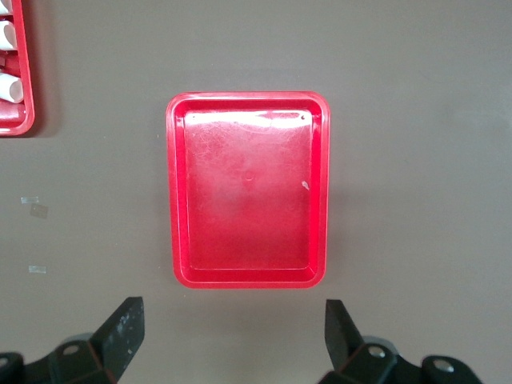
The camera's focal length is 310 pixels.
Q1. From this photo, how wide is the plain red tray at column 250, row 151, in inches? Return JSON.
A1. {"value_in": 10}

